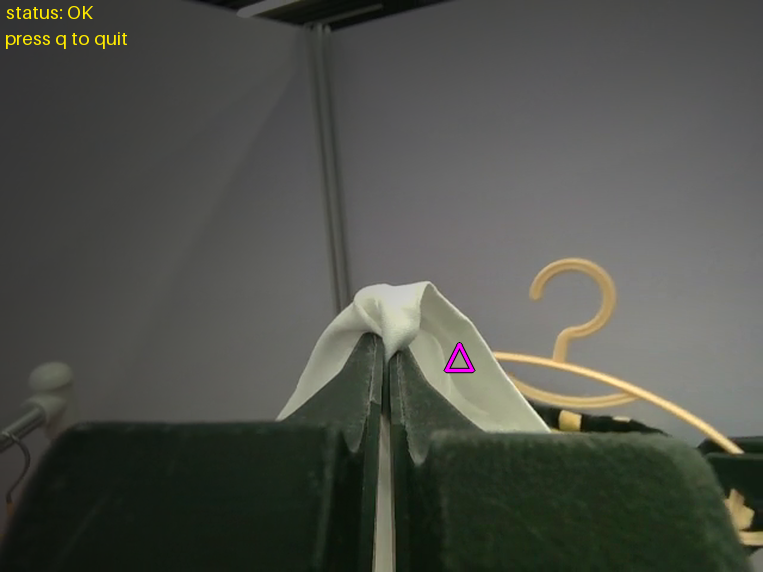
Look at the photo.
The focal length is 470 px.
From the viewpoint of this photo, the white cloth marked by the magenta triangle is 16.1 cm away.
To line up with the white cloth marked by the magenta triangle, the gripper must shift right.
